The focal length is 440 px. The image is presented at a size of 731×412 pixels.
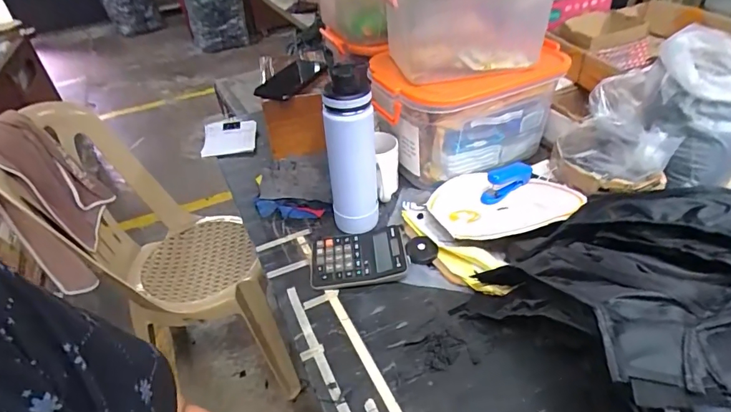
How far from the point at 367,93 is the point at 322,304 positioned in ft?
0.99

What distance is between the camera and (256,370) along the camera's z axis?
1423 millimetres

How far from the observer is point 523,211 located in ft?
2.22

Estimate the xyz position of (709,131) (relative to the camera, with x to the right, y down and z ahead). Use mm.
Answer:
(521, -113, 673)

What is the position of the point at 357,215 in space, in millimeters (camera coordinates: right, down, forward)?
(-14, 16, 725)

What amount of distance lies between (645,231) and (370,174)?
1.211 ft

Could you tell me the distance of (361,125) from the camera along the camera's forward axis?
2.040ft

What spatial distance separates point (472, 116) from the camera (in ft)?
2.47

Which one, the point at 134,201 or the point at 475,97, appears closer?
the point at 475,97

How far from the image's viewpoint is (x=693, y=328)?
0.39 metres

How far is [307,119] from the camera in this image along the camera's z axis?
87.3 centimetres

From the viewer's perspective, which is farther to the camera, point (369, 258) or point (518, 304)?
point (369, 258)

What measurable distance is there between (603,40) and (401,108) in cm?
45.2

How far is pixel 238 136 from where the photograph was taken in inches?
40.38

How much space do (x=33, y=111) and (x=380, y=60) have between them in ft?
2.69

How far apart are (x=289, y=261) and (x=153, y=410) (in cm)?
38.5

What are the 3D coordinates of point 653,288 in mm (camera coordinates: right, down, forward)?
(260, 74, 400)

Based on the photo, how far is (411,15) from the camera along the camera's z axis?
702mm

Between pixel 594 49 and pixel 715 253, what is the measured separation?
0.59 m

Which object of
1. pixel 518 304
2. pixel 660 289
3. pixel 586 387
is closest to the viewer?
pixel 660 289

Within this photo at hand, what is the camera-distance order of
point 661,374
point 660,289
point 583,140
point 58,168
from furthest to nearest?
point 58,168
point 583,140
point 660,289
point 661,374

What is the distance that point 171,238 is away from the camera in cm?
132.4
